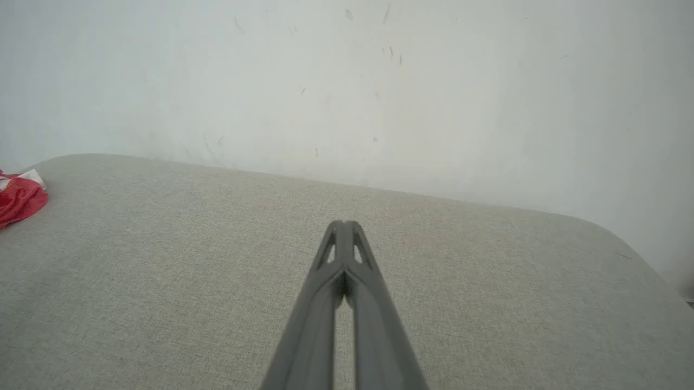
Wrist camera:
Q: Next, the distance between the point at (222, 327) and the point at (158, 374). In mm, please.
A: My estimate is 53 mm.
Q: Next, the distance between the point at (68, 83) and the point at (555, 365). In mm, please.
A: My estimate is 999 mm.
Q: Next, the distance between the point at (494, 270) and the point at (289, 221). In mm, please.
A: My estimate is 257 mm.
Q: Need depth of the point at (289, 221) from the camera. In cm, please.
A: Approximately 35.4 cm.
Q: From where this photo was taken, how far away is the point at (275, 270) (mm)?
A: 282 mm or so.
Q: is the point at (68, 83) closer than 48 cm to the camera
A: No
